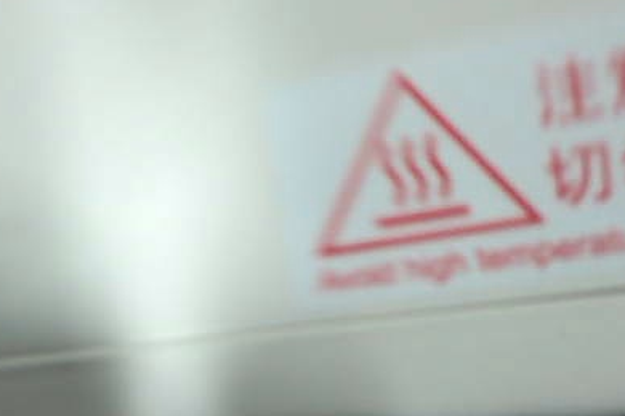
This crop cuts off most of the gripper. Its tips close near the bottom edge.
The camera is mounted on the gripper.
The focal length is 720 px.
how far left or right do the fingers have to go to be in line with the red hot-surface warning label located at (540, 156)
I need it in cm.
2.3 cm to the right.
